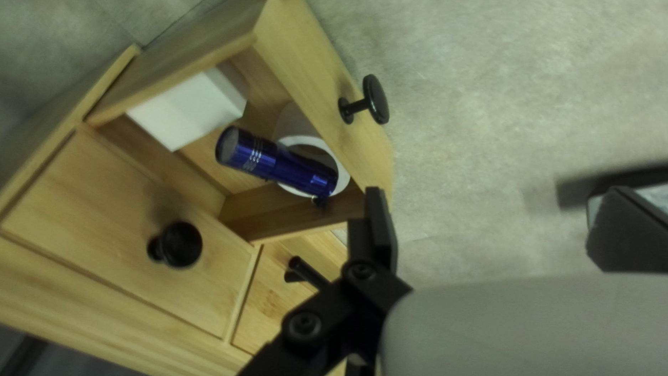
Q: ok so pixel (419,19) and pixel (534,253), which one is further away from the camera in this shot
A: pixel (534,253)
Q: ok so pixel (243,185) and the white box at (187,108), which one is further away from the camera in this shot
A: pixel (243,185)
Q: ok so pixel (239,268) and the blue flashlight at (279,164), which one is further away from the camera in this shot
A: pixel (239,268)
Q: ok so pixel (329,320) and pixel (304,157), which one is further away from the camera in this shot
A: pixel (304,157)
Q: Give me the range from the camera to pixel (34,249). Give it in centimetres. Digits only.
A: 19.3
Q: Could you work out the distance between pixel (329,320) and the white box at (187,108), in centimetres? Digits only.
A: 18.5
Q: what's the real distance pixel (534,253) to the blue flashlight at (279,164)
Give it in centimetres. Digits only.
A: 30.8
